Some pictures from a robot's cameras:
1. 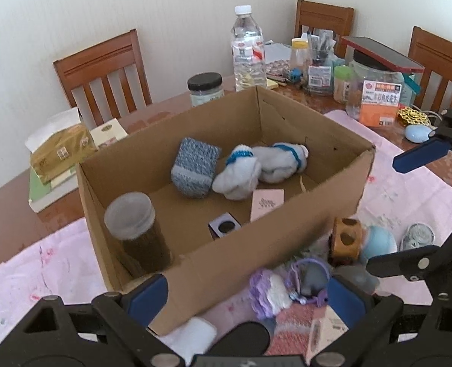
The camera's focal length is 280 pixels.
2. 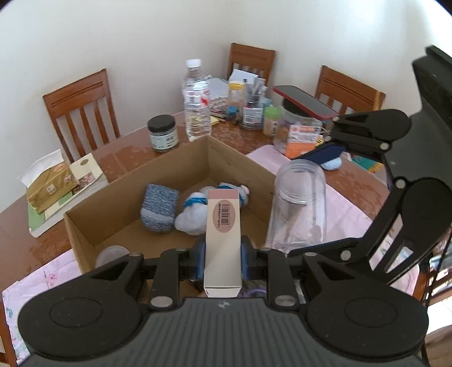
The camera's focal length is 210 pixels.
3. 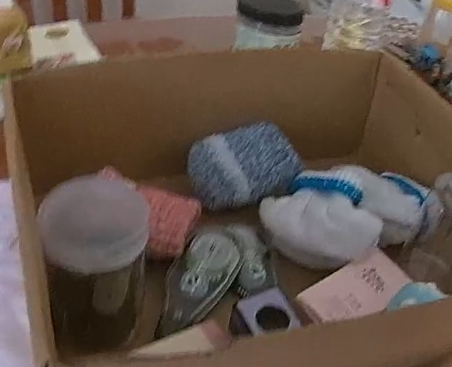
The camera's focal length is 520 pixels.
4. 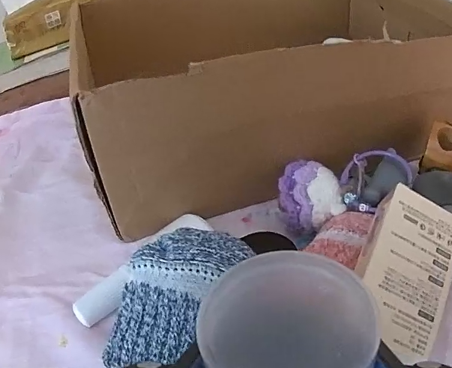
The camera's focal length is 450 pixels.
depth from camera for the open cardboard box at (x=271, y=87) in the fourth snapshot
24.1 cm
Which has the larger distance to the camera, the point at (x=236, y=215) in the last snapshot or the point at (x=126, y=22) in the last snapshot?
the point at (x=126, y=22) in the last snapshot
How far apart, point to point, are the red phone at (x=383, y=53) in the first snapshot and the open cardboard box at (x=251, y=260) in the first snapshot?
41.2 cm
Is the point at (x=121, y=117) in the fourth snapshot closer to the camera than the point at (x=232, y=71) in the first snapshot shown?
yes
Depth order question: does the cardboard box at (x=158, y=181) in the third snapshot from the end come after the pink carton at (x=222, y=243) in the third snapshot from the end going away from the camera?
yes
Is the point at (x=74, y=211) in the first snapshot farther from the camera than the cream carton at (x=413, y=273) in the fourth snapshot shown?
yes
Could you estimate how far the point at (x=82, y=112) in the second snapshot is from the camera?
91.7 cm
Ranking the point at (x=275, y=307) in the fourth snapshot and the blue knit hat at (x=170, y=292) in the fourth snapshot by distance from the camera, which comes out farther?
the blue knit hat at (x=170, y=292) in the fourth snapshot
